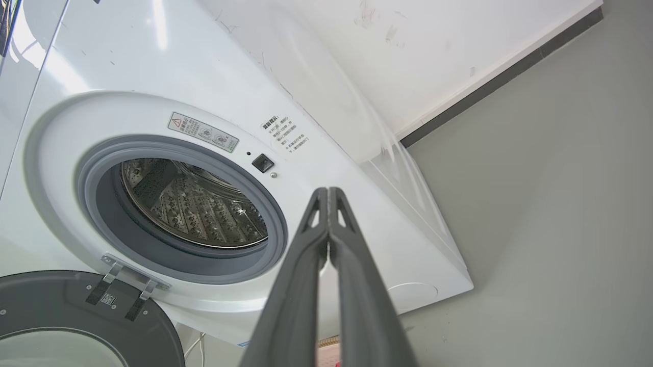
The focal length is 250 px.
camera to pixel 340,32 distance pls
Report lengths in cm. 76.5 cm
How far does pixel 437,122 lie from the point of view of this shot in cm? 91.3 cm
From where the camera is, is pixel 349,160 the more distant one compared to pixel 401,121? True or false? false
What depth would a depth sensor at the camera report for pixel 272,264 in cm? 47.6 cm
